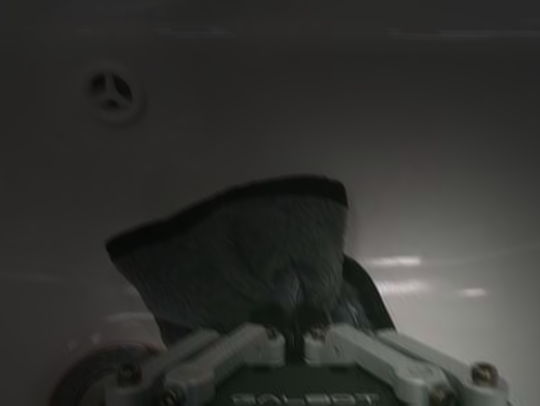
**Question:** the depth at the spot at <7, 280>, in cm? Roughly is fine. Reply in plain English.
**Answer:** The spot at <7, 280> sits about 29 centimeters away.

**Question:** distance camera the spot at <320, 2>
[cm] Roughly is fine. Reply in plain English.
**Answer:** That's 22 centimeters.

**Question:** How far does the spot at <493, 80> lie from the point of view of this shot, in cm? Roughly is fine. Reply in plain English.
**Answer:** It's 21 centimeters away.

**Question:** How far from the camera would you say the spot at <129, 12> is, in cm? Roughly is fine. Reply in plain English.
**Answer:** Somewhere near 23 centimeters.

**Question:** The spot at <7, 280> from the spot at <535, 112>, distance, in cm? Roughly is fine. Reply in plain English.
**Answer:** 27 centimeters or so.

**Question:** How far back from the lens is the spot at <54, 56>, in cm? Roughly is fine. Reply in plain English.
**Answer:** Roughly 23 centimeters from the viewpoint.

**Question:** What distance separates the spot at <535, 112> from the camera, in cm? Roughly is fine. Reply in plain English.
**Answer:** It's about 21 centimeters away.

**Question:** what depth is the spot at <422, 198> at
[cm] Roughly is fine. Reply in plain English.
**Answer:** Roughly 25 centimeters from the viewpoint.

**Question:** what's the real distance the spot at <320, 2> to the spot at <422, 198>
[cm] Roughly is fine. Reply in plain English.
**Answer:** About 10 centimeters apart.

